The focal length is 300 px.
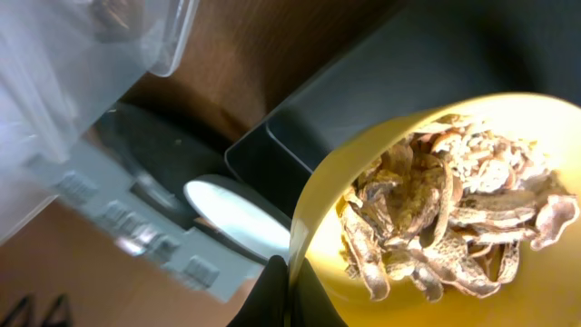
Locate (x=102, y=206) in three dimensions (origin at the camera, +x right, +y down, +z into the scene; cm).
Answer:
(-35.5, 8.4, 55.8)

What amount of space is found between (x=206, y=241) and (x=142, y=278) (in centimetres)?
52.0

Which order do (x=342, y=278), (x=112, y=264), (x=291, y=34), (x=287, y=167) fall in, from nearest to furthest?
1. (x=342, y=278)
2. (x=291, y=34)
3. (x=287, y=167)
4. (x=112, y=264)

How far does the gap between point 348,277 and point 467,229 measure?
0.177 feet

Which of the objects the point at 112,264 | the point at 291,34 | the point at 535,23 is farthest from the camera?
the point at 112,264

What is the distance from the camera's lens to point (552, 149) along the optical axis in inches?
4.05

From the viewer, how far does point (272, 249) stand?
1.471 ft

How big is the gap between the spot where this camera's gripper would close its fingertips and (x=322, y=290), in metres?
0.027

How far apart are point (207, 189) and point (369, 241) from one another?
27.3cm

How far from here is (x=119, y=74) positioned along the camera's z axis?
19.3cm

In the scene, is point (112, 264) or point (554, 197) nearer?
point (554, 197)

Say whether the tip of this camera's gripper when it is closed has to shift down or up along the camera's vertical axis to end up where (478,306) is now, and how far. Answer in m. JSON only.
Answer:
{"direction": "down", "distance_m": 0.028}

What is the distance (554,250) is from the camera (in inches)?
4.62

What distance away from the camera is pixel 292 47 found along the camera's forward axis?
0.529ft

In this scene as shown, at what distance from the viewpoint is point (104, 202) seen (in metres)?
0.562

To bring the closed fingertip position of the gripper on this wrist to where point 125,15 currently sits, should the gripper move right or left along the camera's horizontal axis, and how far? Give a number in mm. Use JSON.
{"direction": "left", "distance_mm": 94}

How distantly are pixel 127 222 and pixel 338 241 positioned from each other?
1.826 ft

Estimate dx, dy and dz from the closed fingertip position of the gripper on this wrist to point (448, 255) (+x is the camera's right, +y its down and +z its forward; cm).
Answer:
(6.7, 0.4, 2.7)

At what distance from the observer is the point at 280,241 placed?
424mm

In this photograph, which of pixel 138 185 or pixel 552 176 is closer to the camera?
pixel 552 176

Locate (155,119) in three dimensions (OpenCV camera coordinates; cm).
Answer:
(-14.3, -4.6, 31.7)

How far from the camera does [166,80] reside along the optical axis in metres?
0.255

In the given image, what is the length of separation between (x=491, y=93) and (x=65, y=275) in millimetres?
1163

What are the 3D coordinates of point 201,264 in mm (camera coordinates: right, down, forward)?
(-175, 206, 592)

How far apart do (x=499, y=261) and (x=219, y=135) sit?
232 mm

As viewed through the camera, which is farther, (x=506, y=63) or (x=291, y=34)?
(x=291, y=34)

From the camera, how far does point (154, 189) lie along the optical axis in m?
0.527
